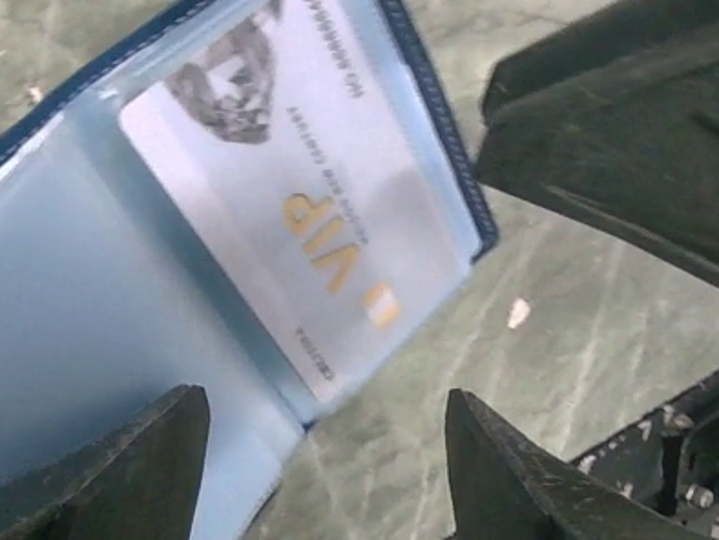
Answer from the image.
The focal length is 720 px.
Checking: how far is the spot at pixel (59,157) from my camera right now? about 124 mm
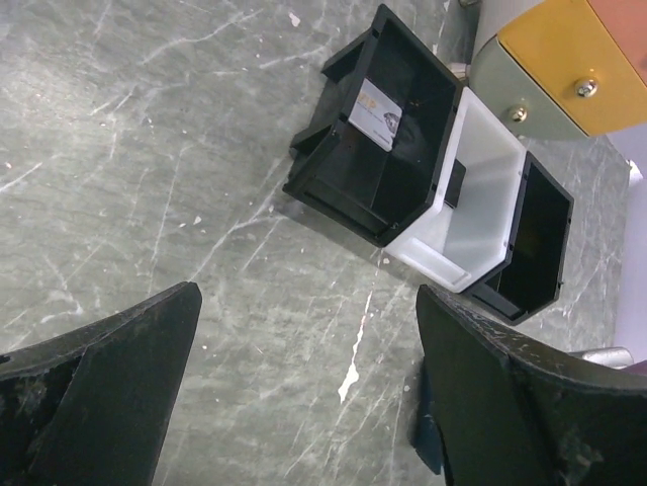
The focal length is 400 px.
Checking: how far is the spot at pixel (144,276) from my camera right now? about 295 mm
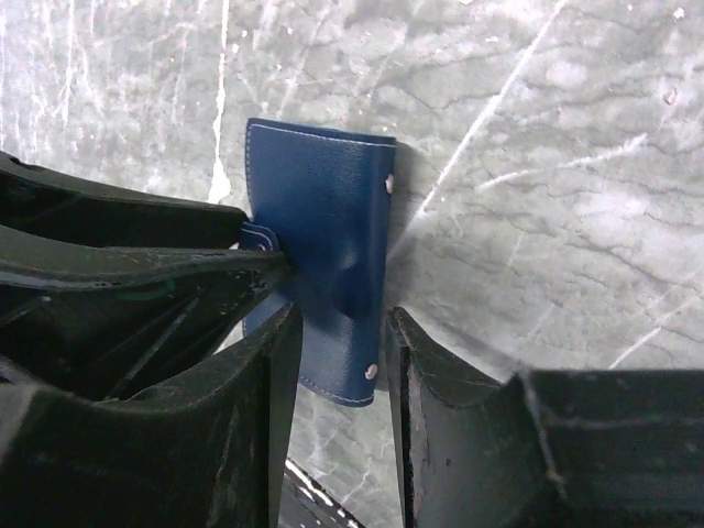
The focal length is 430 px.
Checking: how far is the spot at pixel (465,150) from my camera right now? about 137 mm
